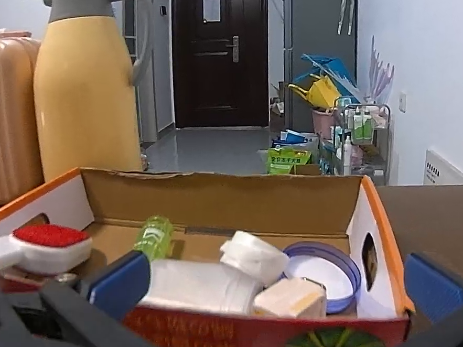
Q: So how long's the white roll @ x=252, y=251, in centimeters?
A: approx. 4.5 centimeters
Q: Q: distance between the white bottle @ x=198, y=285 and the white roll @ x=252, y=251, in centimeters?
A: approx. 4.3 centimeters
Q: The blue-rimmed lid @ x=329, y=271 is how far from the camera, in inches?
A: approx. 12.4 inches
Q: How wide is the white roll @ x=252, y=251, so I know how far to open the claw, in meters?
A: approx. 0.026 meters
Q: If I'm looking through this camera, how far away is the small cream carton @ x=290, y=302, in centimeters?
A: approx. 23.0 centimeters
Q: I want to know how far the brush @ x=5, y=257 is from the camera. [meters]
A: approx. 0.204 meters
